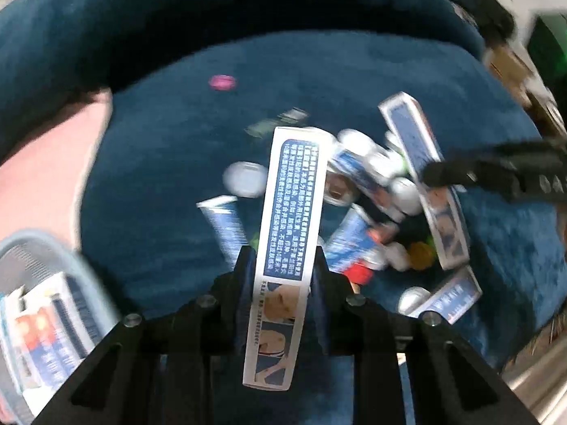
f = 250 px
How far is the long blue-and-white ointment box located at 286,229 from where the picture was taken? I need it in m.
0.116 metres
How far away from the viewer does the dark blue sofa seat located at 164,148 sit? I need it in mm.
310 millimetres
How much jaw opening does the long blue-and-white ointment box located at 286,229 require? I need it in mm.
27 millimetres
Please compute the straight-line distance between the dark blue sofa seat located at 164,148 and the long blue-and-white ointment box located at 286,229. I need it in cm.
26.5 centimetres
